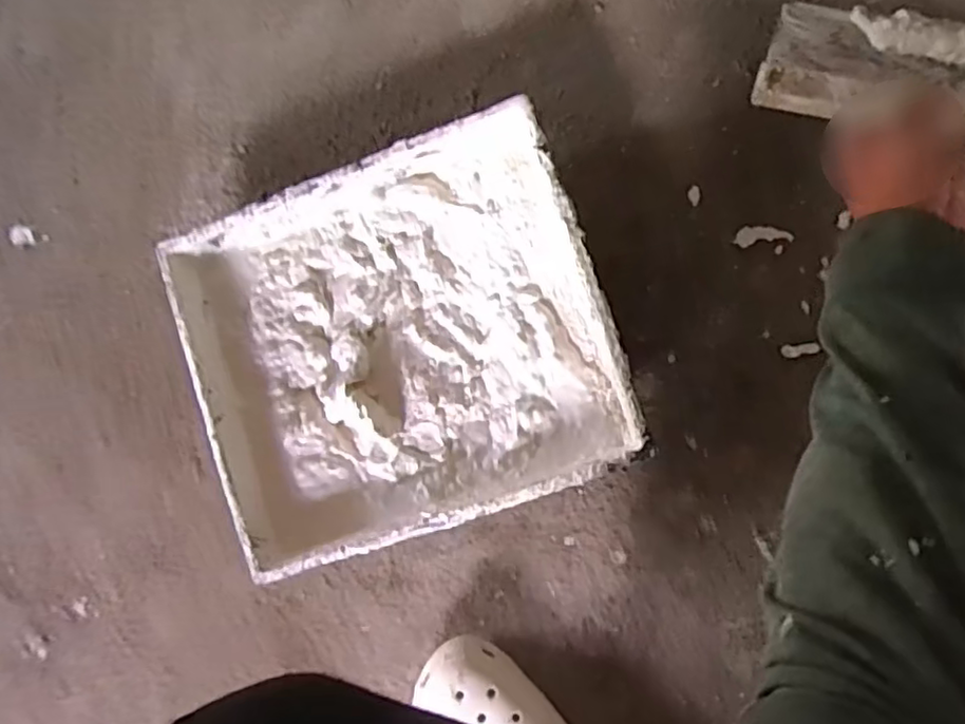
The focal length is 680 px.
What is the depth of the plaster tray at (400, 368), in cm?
56.3
